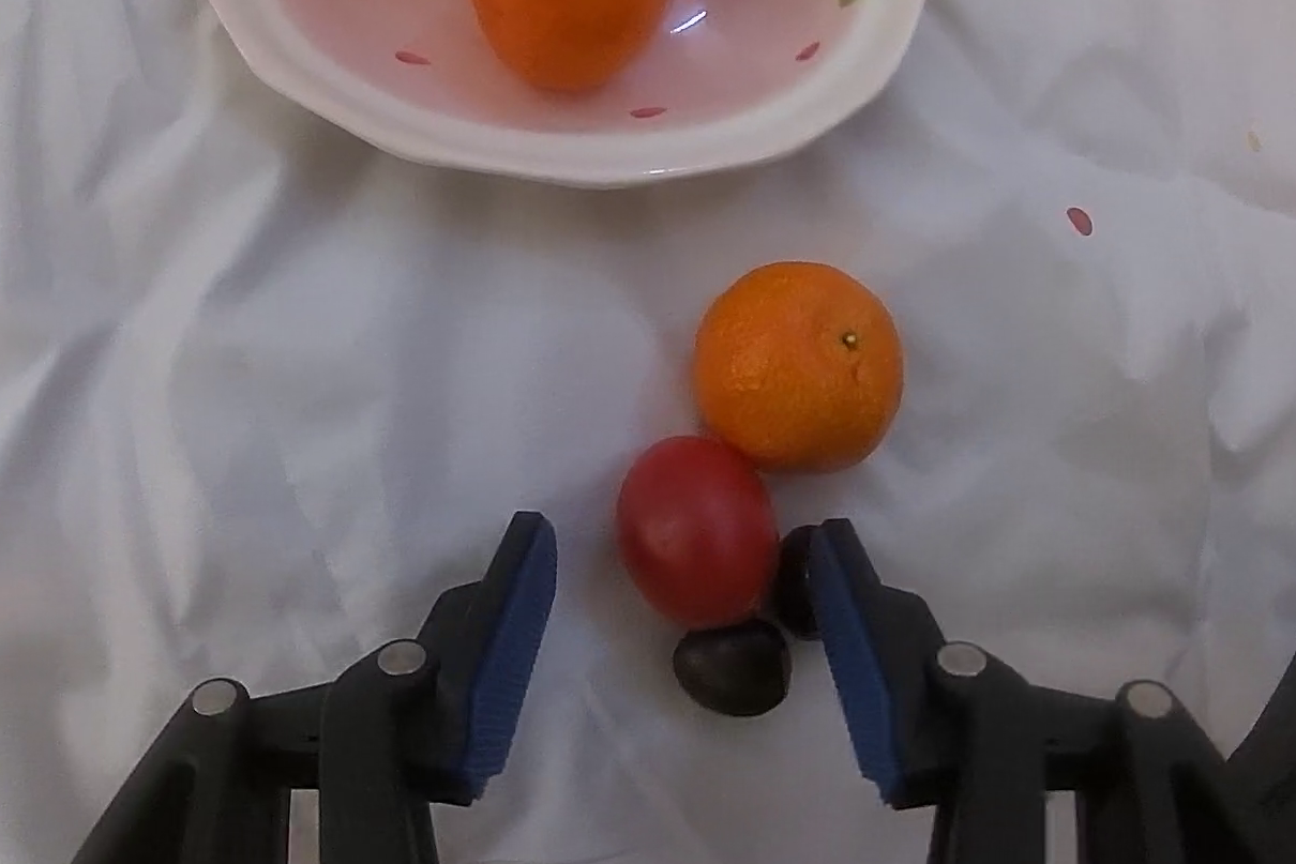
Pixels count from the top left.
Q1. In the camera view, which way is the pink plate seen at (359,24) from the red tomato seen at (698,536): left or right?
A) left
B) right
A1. A

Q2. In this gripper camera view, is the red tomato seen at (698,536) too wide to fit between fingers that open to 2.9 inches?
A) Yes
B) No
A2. B

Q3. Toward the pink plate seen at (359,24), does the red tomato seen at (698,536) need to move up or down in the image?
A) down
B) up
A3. B

